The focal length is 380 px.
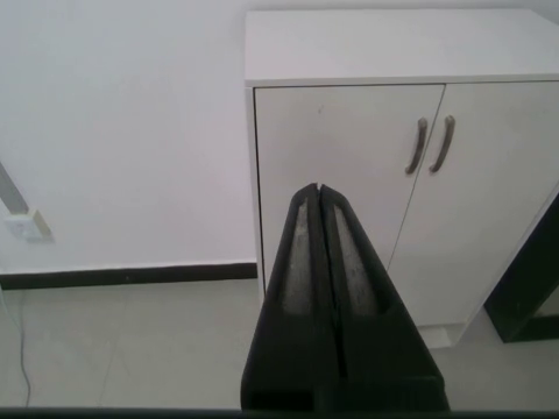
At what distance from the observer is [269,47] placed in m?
0.603

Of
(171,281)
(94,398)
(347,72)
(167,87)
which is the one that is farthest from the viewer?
(171,281)

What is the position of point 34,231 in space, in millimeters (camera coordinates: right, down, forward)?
(-717, 63, 1111)

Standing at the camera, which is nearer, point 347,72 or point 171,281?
point 347,72

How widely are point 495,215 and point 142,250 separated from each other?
1.013 meters

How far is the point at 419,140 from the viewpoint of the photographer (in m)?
0.604

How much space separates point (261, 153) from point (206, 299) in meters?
0.833

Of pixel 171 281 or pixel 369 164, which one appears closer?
pixel 369 164

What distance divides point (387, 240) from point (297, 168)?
0.285 metres

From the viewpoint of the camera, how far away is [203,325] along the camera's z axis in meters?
1.236

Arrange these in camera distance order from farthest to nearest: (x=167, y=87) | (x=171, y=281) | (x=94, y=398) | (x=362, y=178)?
(x=171, y=281) → (x=94, y=398) → (x=167, y=87) → (x=362, y=178)

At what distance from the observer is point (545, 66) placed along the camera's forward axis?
56.4 centimetres

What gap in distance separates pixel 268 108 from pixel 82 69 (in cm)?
51.4

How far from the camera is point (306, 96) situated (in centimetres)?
53.9

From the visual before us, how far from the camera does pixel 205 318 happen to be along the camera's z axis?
4.105 feet

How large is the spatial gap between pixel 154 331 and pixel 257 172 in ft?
2.790

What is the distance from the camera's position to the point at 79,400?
1006 millimetres

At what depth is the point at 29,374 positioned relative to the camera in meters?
1.134

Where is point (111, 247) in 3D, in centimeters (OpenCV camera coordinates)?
(-53.9, 12.2, 121.6)

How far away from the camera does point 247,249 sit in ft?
4.147

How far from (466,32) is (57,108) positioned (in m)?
0.873

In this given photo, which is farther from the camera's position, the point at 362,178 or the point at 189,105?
the point at 189,105

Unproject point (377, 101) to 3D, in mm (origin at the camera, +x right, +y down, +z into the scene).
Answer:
(145, -159, 558)
